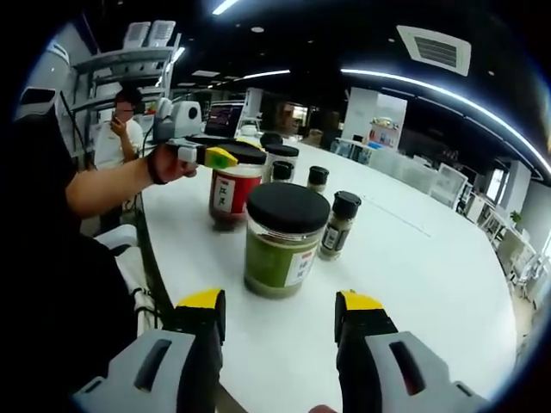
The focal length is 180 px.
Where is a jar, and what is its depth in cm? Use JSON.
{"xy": [287, 215], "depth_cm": 15.2}
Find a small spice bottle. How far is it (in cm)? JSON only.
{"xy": [347, 204], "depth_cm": 23.2}
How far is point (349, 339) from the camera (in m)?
0.061
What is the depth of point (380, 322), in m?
0.064
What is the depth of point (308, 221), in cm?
15.2
